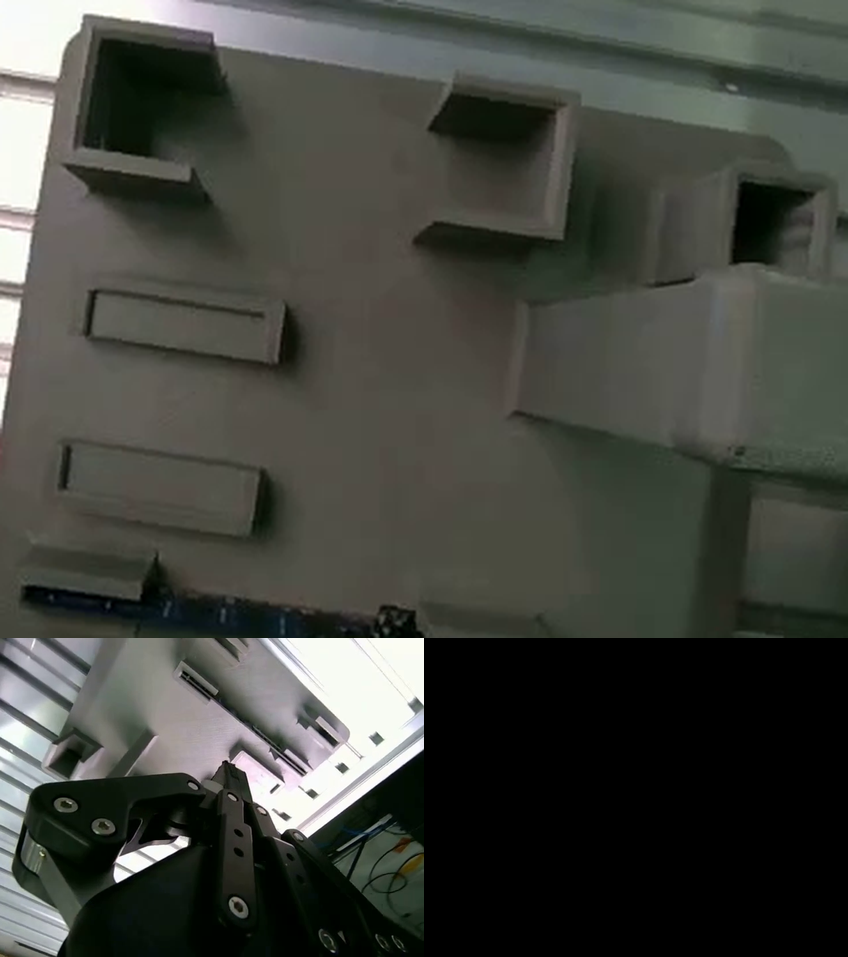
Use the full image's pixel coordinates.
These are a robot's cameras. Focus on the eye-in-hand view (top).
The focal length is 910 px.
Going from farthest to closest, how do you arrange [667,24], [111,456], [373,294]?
[667,24] → [373,294] → [111,456]

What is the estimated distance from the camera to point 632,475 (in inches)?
10.77

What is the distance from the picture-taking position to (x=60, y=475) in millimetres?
236

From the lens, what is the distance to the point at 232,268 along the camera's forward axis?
0.256 m

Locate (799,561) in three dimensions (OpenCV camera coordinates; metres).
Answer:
(0.110, 0.072, 0.288)

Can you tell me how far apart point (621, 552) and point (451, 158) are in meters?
0.124

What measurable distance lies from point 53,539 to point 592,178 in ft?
0.608

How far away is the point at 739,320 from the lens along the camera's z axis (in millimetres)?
132

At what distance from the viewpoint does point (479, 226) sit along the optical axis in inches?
8.96

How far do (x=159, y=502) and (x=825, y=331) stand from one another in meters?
0.173

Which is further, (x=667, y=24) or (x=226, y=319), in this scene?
(x=667, y=24)

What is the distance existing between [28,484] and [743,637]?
0.699 ft

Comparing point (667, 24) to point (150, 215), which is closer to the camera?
point (150, 215)

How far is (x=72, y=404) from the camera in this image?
24.7cm

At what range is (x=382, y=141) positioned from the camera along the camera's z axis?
263mm

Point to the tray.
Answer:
[354,323]

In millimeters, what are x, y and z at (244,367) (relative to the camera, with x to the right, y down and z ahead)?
(-51, 14, 255)

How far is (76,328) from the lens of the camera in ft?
0.778
